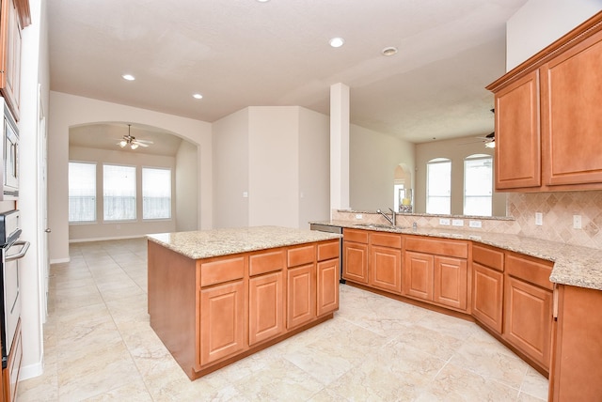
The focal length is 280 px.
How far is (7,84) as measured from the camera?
141 cm

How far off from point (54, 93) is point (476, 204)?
10418mm

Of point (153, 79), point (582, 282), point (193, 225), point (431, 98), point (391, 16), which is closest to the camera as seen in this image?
point (582, 282)

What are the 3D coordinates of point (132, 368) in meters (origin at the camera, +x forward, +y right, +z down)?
(2.01, -1.21, 1.20)

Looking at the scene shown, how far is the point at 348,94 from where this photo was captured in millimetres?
4703

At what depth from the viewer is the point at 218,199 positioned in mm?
6641

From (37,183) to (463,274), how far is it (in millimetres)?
3600

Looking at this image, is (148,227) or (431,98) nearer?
(431,98)

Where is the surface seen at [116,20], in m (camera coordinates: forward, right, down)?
(2.98, -1.96, -1.92)

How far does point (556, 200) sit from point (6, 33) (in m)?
3.84

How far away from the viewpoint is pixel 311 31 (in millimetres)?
3135

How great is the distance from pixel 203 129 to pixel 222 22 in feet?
13.5

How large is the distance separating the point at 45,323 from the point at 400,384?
10.5ft

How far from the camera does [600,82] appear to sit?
1729mm

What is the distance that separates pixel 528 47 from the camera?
267cm

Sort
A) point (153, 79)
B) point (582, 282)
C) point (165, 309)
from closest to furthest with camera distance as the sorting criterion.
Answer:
point (582, 282), point (165, 309), point (153, 79)

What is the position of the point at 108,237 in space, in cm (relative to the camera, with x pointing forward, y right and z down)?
(815, -558, 105)

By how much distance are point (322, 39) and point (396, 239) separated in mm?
2499

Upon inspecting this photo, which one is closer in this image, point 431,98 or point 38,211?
point 38,211

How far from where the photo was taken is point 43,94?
122 inches

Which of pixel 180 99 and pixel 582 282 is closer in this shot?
pixel 582 282

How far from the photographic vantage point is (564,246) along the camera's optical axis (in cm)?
220

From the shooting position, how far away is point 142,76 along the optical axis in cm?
434
